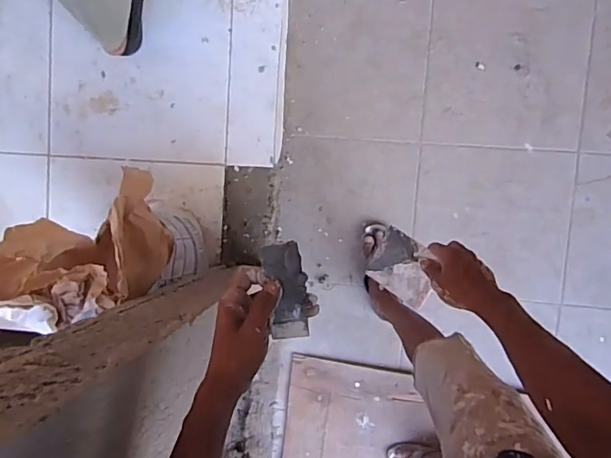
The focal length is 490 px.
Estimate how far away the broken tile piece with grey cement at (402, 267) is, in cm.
74.9
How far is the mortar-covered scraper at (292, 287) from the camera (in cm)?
51.6
